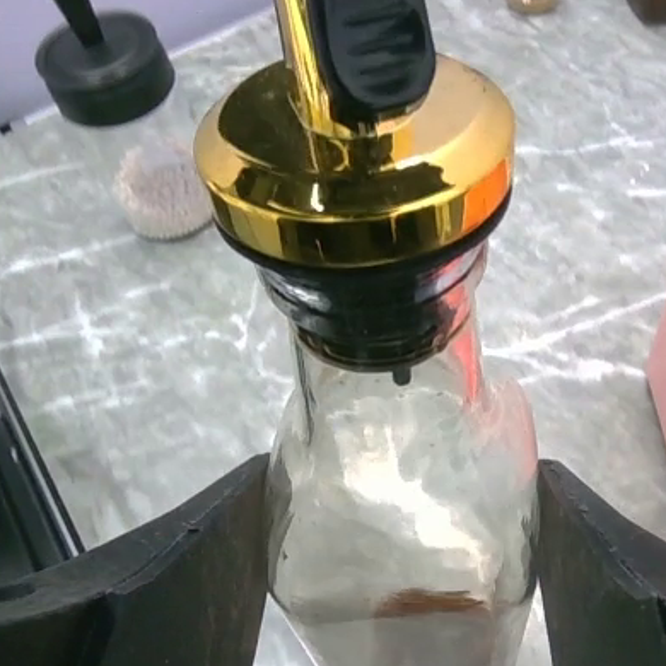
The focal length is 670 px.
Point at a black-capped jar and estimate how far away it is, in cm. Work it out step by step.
Position in the image: (144, 130)
Endpoints: (89, 34), (185, 235)
Apparent size = √((185 - 89)² + (235 - 34)²) = 223 px
Real size ≈ 11.5 cm
Depth = focal length · real size / apparent size = 670 · 11.5 / 223 = 34.6 cm
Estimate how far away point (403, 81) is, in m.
0.072
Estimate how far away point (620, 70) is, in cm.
47.0
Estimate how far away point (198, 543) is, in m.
0.097
